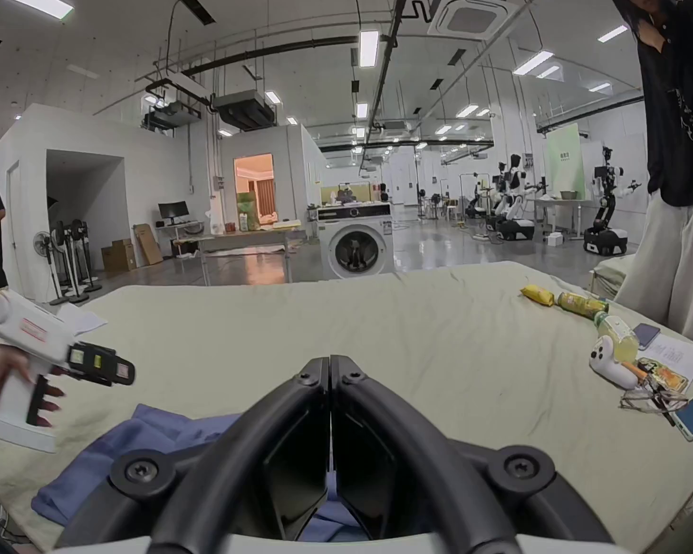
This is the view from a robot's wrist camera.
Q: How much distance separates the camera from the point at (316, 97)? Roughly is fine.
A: around 765 cm
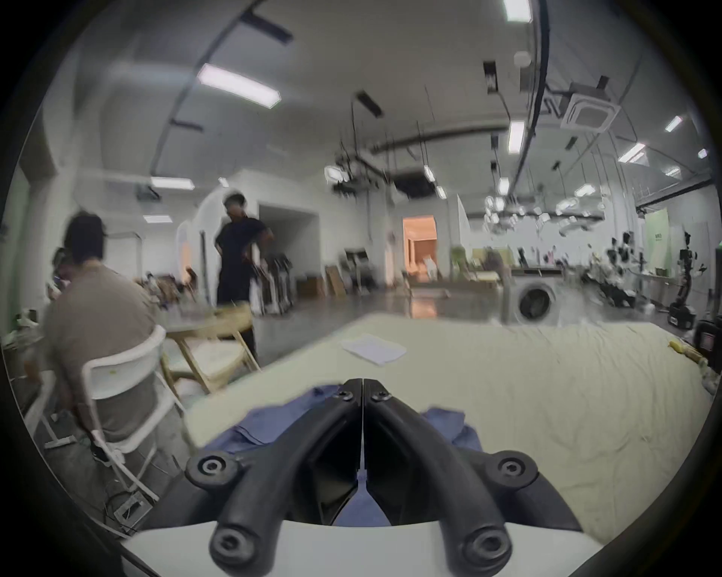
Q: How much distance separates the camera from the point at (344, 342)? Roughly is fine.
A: around 87 cm
